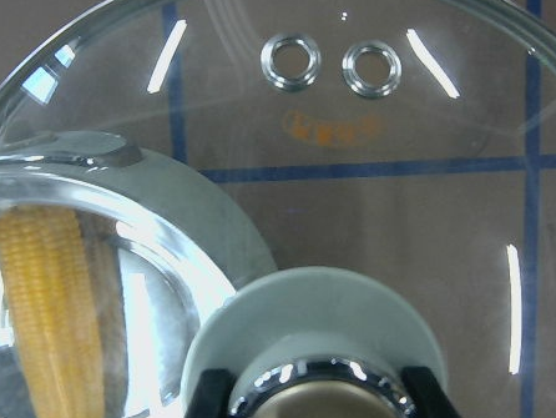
In three-dimensional space, how far apart are the surface at x=44, y=19 and the surface at x=106, y=21, in millimetres? A rough figure will do. Digits only.
250

Is the surface at x=44, y=19 nearer than 500 mm to the camera or not?
yes

What depth would a depth sensor at the camera report for the surface at x=168, y=210, in millimetres? A rough figure will do. Digits only.
252

Who's closer to the camera, the surface at x=124, y=19 or the surface at x=373, y=255?
surface at x=124, y=19

Is the surface at x=424, y=191 set back farther from the camera than the surface at x=106, y=21?
yes

Work out how far the surface at x=353, y=50 is from the camera's viewpoint. Measure in millimetres. A rough figure will do. Digits only.
212

